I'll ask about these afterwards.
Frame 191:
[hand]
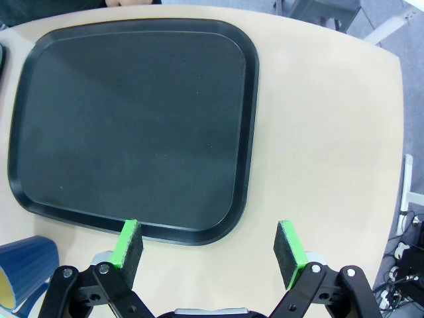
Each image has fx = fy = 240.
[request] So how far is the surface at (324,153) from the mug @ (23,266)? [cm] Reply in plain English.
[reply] Around 39.5 cm, point to point.
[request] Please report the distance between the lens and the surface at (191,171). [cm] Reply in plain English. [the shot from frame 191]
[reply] Approximately 27.6 cm.
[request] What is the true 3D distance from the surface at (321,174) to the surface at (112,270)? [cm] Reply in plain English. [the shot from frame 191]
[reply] The distance is about 25.8 cm.
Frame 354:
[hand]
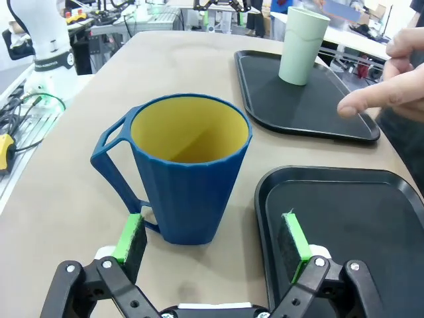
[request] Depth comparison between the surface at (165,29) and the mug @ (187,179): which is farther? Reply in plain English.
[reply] The surface at (165,29), it's more distant.
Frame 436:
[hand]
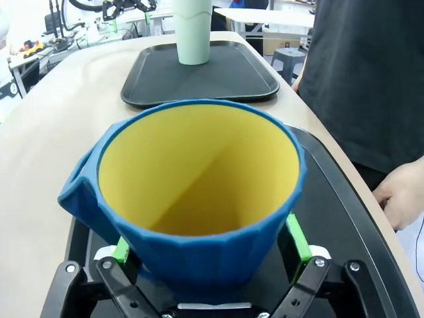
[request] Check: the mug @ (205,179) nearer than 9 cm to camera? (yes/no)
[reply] no
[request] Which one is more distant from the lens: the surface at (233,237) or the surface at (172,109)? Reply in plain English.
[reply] Probably the surface at (172,109).
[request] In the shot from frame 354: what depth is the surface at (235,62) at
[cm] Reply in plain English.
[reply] Roughly 51.7 cm.
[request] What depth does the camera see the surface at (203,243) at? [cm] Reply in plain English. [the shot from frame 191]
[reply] 26.6 cm, roughly.
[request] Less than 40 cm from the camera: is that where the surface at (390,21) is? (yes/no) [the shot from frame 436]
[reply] yes
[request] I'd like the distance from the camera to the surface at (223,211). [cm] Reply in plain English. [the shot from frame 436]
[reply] Roughly 15.7 cm.
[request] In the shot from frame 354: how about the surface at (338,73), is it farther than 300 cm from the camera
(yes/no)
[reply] no
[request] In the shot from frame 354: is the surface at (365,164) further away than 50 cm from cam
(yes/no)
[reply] no
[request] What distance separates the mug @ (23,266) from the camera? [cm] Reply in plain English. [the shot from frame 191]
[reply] Approximately 20.2 cm.
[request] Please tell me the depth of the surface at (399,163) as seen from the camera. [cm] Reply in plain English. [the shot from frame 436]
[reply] 25.3 cm.
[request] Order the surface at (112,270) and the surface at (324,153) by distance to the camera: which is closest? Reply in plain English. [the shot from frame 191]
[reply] The surface at (112,270) is in front.
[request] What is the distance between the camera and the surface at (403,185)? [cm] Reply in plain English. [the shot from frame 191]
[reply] Maybe 107.5 cm.
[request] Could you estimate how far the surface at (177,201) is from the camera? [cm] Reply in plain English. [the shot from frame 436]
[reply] Close to 14.7 cm.
